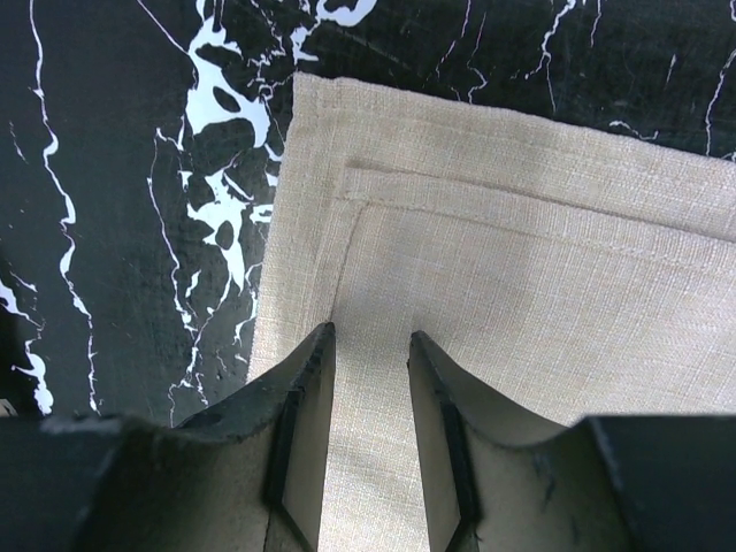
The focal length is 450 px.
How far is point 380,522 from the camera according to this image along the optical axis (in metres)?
0.18

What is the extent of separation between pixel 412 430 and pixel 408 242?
0.07 m

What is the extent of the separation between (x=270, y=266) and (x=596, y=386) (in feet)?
0.38

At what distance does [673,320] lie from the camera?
13.6 cm

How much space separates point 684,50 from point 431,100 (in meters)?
0.07

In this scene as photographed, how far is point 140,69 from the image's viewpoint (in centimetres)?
13.9

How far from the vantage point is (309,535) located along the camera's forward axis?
3.99 inches

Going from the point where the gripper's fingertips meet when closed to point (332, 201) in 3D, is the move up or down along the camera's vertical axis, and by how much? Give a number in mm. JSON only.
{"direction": "up", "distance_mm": 44}

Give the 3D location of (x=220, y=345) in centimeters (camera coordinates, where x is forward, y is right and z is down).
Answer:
(16.6, -5.6, 2.4)

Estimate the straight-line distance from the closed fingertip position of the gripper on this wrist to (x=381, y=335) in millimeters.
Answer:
6

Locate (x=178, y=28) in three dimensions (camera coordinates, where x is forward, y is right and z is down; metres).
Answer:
(0.133, -0.058, -0.076)

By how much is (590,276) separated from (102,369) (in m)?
0.18

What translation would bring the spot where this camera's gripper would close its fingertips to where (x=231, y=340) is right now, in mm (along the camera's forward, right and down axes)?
(15, -50, 3)

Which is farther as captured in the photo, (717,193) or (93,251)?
(93,251)

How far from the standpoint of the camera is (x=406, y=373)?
155mm

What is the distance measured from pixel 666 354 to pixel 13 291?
0.23 metres

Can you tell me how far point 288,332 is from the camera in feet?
0.52

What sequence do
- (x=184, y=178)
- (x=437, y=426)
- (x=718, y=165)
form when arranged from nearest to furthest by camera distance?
(x=437, y=426) < (x=718, y=165) < (x=184, y=178)

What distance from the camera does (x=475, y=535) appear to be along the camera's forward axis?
2.59 inches

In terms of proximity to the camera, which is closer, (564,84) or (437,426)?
(437,426)

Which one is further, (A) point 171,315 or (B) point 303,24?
(A) point 171,315

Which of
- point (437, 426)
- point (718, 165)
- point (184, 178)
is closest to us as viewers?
point (437, 426)

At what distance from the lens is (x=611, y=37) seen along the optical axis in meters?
0.12

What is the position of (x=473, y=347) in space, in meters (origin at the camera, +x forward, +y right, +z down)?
(0.149, 0.033, 0.022)

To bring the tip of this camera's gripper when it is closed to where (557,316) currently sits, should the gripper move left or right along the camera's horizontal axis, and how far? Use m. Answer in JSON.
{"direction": "right", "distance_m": 0.060}

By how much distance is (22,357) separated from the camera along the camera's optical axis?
7.18 inches
